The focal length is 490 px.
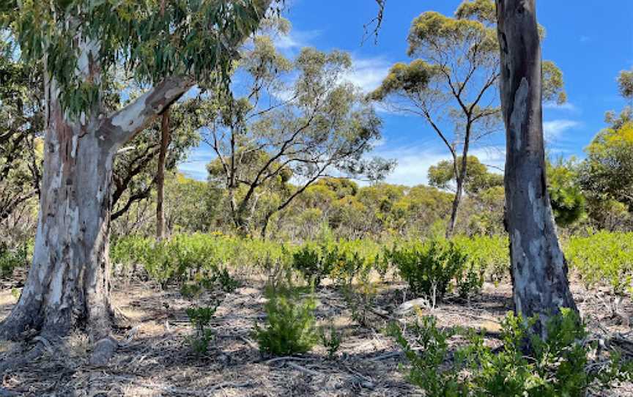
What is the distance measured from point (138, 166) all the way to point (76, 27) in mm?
8728

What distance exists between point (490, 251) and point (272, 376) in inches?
199

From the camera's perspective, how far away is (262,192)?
19391 millimetres

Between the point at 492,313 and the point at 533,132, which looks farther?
the point at 492,313

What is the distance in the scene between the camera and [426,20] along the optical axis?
16.9 meters

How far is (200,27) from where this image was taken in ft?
12.1

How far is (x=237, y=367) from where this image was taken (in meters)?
3.33

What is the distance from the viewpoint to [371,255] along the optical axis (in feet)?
23.0

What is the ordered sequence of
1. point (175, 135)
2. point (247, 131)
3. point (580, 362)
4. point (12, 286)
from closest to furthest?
point (580, 362) → point (12, 286) → point (175, 135) → point (247, 131)

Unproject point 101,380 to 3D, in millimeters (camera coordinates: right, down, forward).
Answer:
(-1396, 1182, 3162)

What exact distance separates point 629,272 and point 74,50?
737 cm

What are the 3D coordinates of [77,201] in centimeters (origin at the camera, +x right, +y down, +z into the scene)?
(-204, 2, 416)

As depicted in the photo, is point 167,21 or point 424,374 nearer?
point 424,374

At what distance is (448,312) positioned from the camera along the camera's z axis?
15.5 ft

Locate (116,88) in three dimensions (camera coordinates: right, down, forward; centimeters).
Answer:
(-423, -233, 1028)

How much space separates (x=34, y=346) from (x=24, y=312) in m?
0.41

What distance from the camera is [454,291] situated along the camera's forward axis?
5.84 m

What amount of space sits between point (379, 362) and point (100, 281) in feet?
8.33

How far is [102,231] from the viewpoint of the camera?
4.29 metres

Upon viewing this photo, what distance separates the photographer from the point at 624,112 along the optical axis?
80.1 ft

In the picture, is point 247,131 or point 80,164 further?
point 247,131

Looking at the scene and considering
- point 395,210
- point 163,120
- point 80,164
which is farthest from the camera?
point 395,210

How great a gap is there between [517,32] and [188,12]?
2439 millimetres
